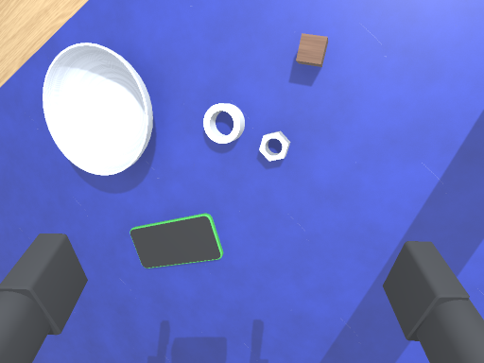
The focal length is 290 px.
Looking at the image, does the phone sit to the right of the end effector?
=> no
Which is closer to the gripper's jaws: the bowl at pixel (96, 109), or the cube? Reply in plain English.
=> The cube is the nearer one.
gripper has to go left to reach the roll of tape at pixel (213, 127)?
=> yes
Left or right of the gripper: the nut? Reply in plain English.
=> For the nut, it's right.
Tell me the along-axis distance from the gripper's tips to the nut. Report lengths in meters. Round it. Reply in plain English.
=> I'd say 0.25 meters.
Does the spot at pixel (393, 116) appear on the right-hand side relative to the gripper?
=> yes
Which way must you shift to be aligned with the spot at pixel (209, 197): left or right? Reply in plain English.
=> Hmm, left.
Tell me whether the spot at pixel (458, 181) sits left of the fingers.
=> no
